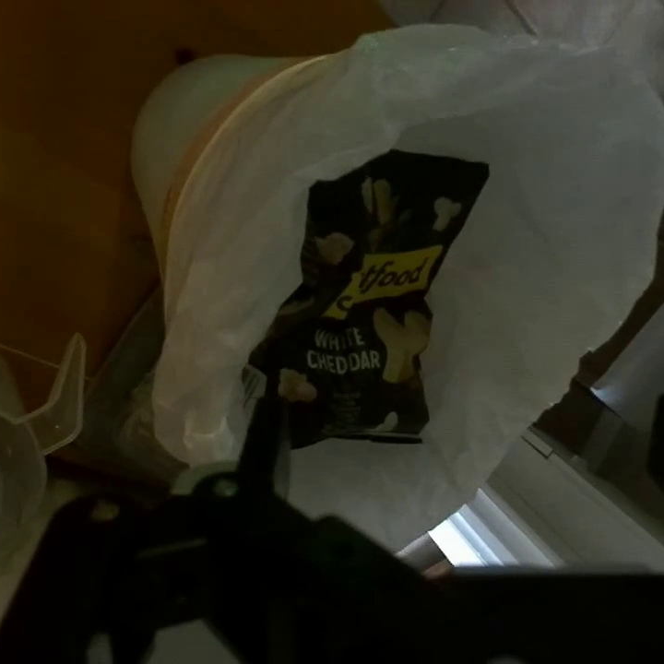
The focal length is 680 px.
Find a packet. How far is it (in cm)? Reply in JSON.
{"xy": [364, 314], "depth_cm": 35.5}
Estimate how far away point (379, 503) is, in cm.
36.8
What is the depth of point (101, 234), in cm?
52.5
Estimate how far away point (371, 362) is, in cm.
36.4
